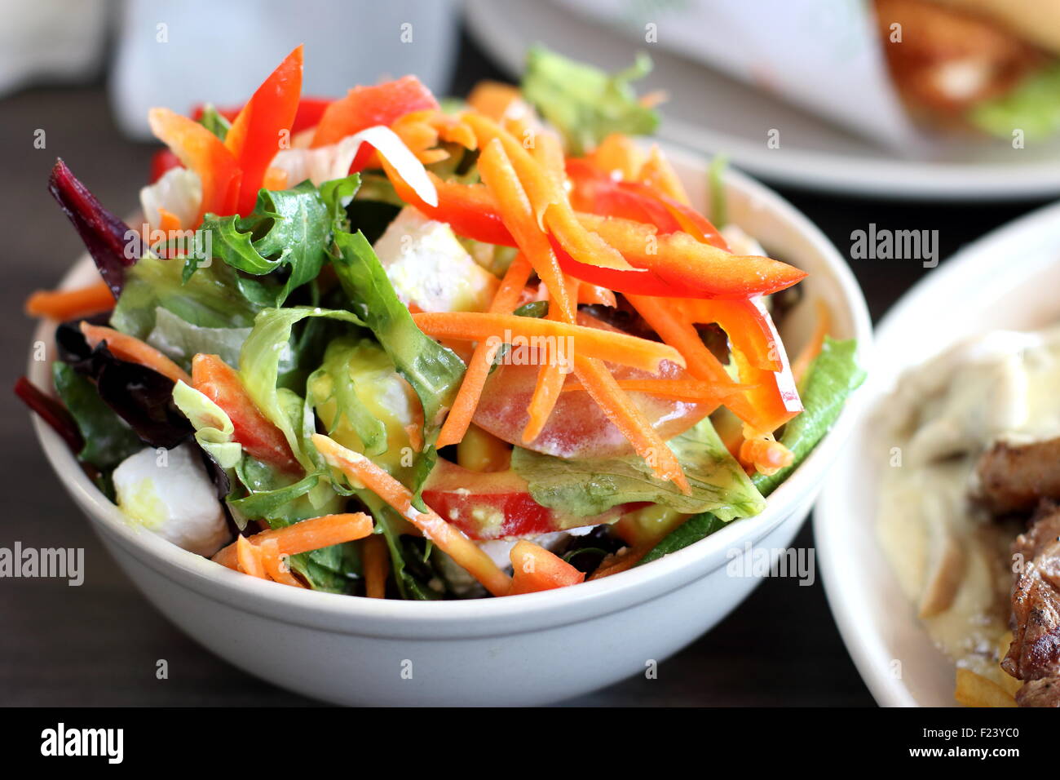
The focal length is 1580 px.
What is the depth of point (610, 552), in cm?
29.9
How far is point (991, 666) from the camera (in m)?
0.310
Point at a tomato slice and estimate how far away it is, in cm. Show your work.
Pixel: (495, 504)
Edge pixels: (423, 487), (616, 519)
Apparent span = √((616 - 423)² + (519 - 487)²) = 196 px
Actual span ≈ 3.5 cm
Distance = focal length × actual span / apparent span = 1580 × 3.5 / 196 = 28.2 cm
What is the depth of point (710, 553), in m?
0.282
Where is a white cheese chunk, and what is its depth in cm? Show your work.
Pixel: (172, 498)
Edge pixels: (126, 458), (223, 543)
Apparent span = √((223 - 126)² + (543 - 458)²) = 129 px
Actual span ≈ 2.4 cm
Distance = focal length × actual span / apparent span = 1580 × 2.4 / 129 = 29.4 cm
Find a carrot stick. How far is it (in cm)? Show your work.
Pixel: (550, 335)
Edge pixels: (412, 316), (716, 361)
Apparent span = √((716 - 412)² + (361 - 316)²) = 307 px
Actual span ≈ 5.5 cm
Distance = focal length × actual span / apparent span = 1580 × 5.5 / 307 = 28.3 cm
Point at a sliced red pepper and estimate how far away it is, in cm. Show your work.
Pixel: (265, 126)
Edge pixels: (236, 207), (299, 46)
Apparent span = √((299 - 236)² + (207 - 46)²) = 173 px
Actual span ≈ 3.3 cm
Distance = focal length × actual span / apparent span = 1580 × 3.3 / 173 = 30.1 cm
